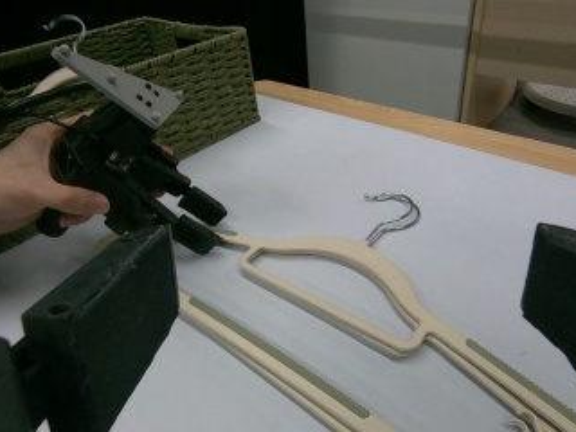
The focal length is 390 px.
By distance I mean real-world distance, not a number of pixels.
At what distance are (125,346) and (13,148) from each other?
303 millimetres

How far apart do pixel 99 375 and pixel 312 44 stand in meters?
1.827

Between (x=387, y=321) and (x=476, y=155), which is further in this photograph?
(x=476, y=155)

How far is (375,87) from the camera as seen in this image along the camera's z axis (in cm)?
163.8

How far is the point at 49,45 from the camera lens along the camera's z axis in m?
0.563

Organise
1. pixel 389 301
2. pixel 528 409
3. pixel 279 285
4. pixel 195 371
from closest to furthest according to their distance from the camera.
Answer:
1. pixel 528 409
2. pixel 195 371
3. pixel 389 301
4. pixel 279 285

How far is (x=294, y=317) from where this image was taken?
277mm

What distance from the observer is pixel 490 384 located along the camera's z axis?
215mm

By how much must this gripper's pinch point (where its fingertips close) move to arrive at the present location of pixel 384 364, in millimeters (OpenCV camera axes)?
(43, 85, 126)

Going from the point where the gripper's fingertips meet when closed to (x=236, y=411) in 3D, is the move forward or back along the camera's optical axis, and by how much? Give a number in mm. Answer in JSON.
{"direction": "forward", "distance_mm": 118}

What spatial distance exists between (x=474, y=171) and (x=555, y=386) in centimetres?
22.9

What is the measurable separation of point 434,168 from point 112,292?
385 millimetres

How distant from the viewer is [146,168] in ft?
1.102

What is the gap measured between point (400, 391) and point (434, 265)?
0.356 ft

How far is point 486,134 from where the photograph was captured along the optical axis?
48.2 cm

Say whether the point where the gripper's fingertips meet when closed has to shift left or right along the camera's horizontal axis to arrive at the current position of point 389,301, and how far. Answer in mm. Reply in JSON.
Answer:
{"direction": "right", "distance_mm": 57}

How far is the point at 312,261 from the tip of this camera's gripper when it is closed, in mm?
210

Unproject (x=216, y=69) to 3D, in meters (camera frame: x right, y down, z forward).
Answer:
(-0.085, -0.178, 0.479)

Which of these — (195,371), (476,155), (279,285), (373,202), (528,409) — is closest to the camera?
(528,409)

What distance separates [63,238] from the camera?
392 millimetres

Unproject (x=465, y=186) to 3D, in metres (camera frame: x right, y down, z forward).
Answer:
(0.173, -0.029, 0.370)

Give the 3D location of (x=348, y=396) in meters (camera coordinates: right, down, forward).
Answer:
(0.035, 0.105, 0.225)

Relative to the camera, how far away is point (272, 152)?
1.569ft

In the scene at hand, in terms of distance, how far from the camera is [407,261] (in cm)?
30.4

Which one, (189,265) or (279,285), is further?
(189,265)

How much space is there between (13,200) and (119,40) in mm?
422

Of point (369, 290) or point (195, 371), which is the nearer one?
point (195, 371)
